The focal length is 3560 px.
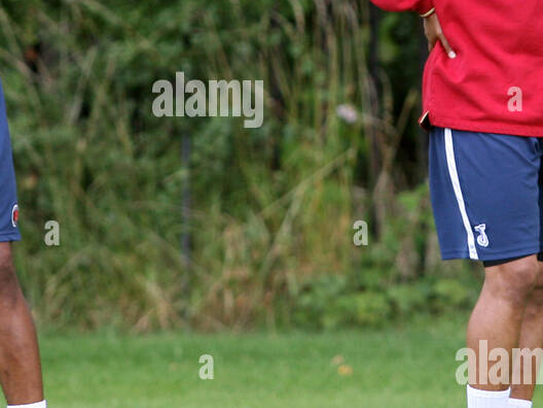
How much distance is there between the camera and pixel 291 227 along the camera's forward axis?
1876cm

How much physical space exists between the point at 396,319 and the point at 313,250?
583 millimetres

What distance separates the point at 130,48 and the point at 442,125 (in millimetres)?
9224

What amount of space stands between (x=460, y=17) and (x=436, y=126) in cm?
33

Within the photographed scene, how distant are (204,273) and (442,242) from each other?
8.85 meters

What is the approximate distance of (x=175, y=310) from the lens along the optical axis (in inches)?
737

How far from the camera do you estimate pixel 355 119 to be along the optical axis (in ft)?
62.2

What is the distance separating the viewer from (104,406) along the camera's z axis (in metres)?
14.6

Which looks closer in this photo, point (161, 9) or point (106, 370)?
point (106, 370)

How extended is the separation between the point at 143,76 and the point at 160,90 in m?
0.14

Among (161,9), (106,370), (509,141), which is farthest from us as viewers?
(161,9)

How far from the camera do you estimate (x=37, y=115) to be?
19.1m

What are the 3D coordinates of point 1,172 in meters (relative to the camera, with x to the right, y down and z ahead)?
(-0.76, -0.09, 10.04)

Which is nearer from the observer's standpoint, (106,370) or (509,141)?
(509,141)

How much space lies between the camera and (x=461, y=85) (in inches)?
389

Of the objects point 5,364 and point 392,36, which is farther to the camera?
point 392,36

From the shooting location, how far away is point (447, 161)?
10.0 metres

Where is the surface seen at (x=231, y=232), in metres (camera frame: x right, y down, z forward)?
(-0.21, 0.15, 18.77)

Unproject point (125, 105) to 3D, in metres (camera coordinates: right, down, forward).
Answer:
(-0.79, -0.53, 19.25)

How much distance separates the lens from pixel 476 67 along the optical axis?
388 inches

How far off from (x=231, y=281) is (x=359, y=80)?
4.60 ft

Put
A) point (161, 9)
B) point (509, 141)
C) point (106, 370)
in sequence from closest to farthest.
point (509, 141)
point (106, 370)
point (161, 9)

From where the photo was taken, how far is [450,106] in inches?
392
